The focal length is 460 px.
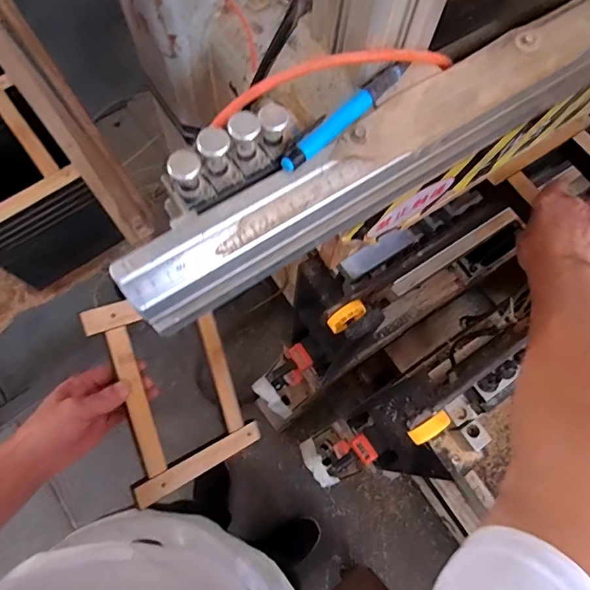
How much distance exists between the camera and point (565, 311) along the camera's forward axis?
0.385 meters

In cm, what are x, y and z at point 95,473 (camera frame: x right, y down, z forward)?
(-60.9, 54.5, 139.0)

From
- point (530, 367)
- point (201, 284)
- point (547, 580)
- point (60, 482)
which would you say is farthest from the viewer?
point (60, 482)

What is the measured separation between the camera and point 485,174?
0.496 meters

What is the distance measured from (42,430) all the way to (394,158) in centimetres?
42.7

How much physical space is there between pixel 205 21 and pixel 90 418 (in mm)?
728

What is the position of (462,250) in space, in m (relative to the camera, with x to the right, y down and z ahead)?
(0.274, -0.072, 0.745)

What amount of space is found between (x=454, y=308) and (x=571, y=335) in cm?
133.0

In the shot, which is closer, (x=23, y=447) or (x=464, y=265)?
(x=23, y=447)

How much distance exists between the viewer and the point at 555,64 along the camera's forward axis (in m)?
0.340

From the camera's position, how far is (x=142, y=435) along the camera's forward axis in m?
0.539

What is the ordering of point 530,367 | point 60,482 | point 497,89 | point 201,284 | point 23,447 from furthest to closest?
point 60,482 → point 23,447 → point 530,367 → point 497,89 → point 201,284

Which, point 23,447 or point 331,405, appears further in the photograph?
point 331,405

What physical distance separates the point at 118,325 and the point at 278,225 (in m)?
0.314

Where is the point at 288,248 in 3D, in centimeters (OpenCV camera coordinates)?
(-0.5, -3.5, 34.3)

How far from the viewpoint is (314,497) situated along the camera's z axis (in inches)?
55.46

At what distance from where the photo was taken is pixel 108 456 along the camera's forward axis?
1.411 metres

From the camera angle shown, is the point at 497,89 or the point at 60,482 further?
the point at 60,482

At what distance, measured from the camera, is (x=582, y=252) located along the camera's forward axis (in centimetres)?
45.7

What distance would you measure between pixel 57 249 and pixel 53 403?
407 millimetres

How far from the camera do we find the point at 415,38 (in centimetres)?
31.1

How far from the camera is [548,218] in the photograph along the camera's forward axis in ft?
1.574
